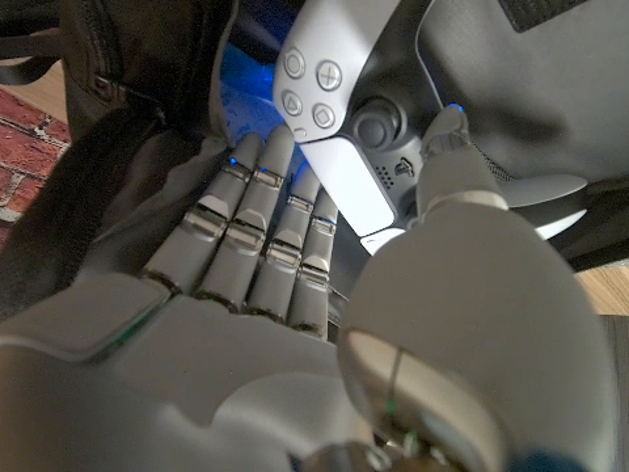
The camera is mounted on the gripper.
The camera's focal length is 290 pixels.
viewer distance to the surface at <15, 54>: 0.27 meters
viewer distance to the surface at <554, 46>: 0.15 meters
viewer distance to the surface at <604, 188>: 0.20 meters
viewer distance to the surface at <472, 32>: 0.16 meters
